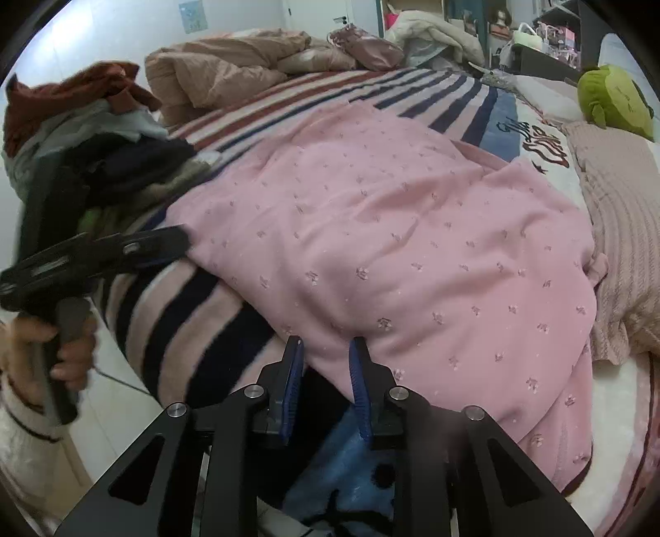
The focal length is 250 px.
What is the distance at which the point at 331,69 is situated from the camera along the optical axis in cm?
74.0

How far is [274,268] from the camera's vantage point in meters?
0.143

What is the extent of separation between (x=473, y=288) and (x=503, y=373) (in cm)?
4.7

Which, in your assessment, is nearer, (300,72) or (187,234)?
(187,234)

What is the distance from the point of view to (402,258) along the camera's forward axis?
0.128 m

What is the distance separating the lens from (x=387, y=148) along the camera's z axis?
0.737 feet

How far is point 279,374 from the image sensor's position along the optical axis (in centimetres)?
8.8

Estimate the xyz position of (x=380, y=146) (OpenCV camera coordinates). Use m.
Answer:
(0.057, -0.138, 0.229)

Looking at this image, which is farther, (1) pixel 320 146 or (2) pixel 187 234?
(1) pixel 320 146

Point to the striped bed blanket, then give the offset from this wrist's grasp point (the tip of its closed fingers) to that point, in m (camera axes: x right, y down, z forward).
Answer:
(173, 314), offset (-0.116, -0.011, 0.040)

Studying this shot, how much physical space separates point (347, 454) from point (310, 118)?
0.330 meters

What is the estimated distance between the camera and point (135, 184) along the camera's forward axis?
8.91 inches

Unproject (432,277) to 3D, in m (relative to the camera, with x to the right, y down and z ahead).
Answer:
(0.053, -0.002, 0.118)

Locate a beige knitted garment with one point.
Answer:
(623, 231)

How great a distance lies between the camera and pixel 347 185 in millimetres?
183

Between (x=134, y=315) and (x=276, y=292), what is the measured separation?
151 millimetres

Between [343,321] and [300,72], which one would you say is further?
[300,72]

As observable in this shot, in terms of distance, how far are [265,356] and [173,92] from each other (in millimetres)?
761

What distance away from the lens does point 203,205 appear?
192 mm

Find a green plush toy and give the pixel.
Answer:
(615, 99)
